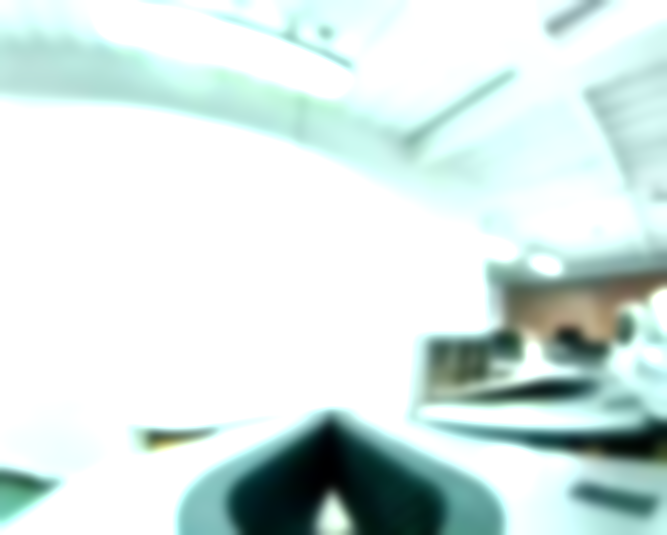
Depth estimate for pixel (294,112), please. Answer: About 1.67 m.
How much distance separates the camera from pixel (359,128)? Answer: About 1.89 m.
